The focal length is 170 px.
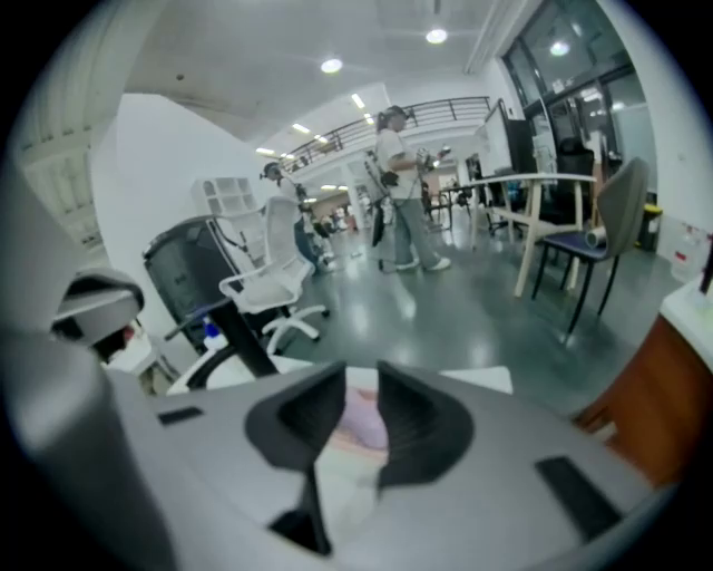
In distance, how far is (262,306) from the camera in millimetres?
820

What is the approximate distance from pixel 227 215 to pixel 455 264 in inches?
117.72

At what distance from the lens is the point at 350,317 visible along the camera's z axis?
119.7cm

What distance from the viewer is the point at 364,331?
3.361 ft

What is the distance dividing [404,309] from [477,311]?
1.540 feet

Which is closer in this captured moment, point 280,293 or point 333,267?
point 280,293

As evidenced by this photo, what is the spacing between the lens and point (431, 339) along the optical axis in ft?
2.73

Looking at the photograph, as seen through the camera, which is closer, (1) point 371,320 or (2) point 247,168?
(1) point 371,320

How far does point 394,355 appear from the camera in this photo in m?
0.81

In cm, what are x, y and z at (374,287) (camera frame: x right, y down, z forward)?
(11.8, 7.2, 152.7)

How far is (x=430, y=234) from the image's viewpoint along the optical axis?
8.893 feet

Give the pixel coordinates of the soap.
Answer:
[362,423]

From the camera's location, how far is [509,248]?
59.25 inches

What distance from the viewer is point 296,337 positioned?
110.4cm

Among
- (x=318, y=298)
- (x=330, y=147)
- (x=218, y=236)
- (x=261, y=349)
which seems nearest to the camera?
(x=261, y=349)

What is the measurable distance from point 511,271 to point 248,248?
2839 mm

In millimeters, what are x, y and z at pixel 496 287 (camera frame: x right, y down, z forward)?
(980, 58, 1031)

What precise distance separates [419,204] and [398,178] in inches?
10.96
